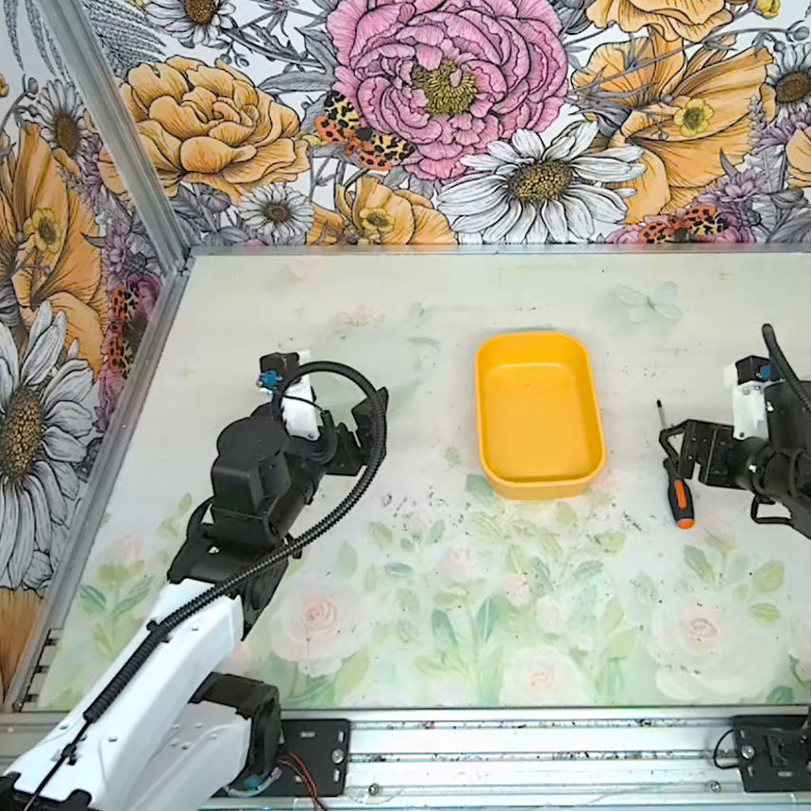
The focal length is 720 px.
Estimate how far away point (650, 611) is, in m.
0.853
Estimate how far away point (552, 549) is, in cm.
90.4
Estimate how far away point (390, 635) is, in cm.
83.8
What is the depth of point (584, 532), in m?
0.919
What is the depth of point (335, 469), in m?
0.754
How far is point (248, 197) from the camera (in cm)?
120.0
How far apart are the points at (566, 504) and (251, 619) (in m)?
0.451
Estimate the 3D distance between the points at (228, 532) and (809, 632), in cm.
66.5
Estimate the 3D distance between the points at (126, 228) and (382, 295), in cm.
41.3
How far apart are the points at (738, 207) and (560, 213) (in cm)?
30.4
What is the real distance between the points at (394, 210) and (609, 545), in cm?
65.0
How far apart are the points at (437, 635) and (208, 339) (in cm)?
57.6
